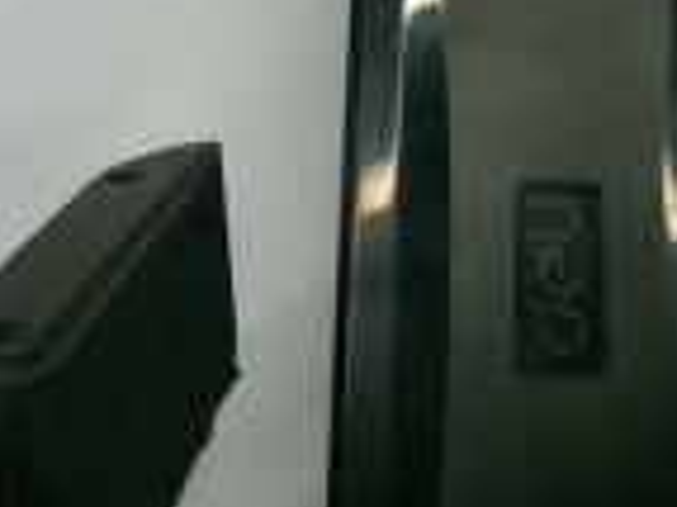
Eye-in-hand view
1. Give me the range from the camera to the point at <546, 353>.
Somewhere near 4.5 inches.
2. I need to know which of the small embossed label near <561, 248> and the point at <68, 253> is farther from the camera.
The small embossed label near <561, 248>.
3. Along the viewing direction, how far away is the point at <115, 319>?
Its depth is about 3.1 inches.
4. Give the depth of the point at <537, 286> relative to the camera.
The depth is 4.5 inches.
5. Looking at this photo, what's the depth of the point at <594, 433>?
Its depth is about 4.4 inches.
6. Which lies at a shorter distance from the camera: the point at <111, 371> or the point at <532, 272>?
The point at <111, 371> is nearer the lens.
